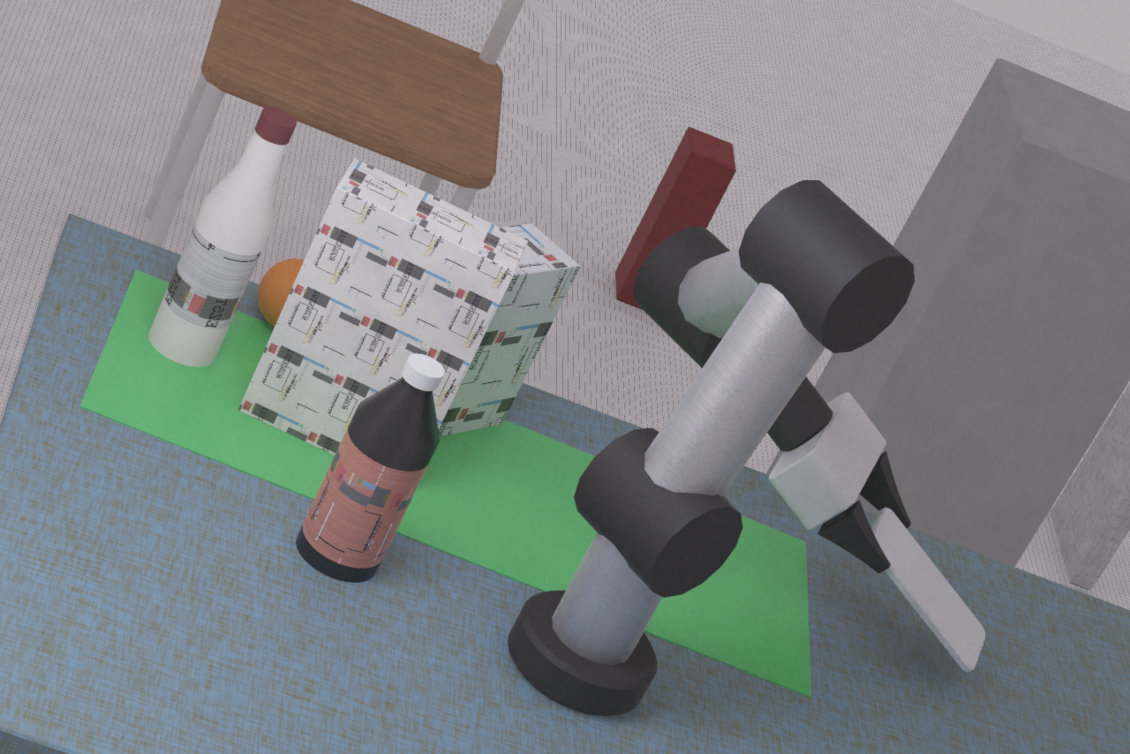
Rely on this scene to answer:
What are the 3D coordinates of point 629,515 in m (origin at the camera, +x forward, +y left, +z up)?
(2.196, -0.048, -0.104)

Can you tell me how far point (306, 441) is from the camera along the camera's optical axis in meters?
2.42

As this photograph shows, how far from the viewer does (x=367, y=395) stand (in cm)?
238.7

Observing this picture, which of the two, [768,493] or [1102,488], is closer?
[768,493]

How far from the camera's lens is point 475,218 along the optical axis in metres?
2.37

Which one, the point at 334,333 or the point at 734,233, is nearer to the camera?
the point at 334,333

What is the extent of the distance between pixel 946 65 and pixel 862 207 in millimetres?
1021

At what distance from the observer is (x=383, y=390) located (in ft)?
7.31

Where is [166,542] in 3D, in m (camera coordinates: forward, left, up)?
(2.219, 0.303, -0.126)

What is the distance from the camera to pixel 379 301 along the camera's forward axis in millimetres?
2348

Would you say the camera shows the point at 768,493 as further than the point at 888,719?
Yes

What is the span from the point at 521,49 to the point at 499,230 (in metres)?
3.44

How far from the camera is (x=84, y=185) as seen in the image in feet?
15.03

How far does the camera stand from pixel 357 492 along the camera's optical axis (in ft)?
7.33

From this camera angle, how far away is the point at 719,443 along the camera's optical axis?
7.137 feet

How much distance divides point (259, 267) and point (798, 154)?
1.65m

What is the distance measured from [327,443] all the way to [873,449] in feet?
1.56
